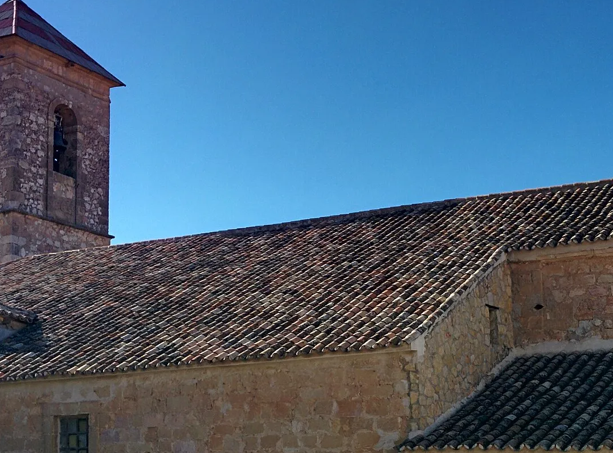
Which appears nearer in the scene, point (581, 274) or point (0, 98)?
point (581, 274)

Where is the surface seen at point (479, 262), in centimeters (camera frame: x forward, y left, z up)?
(1404, -250, -52)

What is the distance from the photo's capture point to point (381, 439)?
38.7 feet

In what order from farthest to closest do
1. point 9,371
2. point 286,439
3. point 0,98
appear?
1. point 0,98
2. point 9,371
3. point 286,439

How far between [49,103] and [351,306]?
56.2 ft

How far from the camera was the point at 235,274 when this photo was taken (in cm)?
1681

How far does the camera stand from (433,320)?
475 inches

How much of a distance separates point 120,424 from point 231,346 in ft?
7.14

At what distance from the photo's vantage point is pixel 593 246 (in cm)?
1416

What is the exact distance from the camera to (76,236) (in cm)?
2763

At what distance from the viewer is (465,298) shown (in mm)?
13122

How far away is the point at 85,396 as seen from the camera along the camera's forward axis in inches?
567

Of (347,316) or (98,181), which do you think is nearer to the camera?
(347,316)

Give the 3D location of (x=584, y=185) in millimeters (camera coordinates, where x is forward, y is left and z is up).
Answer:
(17015, -4846, 705)

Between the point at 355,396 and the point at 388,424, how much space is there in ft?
1.88

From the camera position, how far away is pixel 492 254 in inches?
562

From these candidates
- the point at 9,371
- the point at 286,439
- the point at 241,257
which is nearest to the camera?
the point at 286,439

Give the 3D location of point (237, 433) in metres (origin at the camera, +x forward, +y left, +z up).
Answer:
(12.93, 0.92, -2.77)

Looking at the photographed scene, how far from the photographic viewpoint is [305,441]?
12370mm

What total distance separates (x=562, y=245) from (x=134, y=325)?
6710 millimetres

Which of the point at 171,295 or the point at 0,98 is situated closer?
the point at 171,295

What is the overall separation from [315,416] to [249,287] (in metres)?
3.90

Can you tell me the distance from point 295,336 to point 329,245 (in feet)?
14.3
